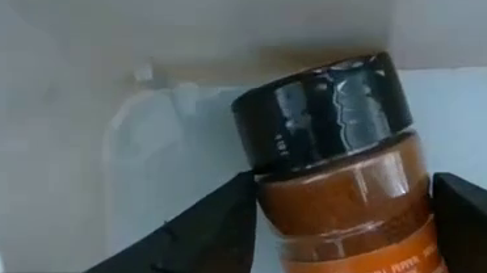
how far is the hand from the black cap at (331, 109) at the finger tips
Give it in inches. Roughly is fine. Return JSON.

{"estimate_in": 1}

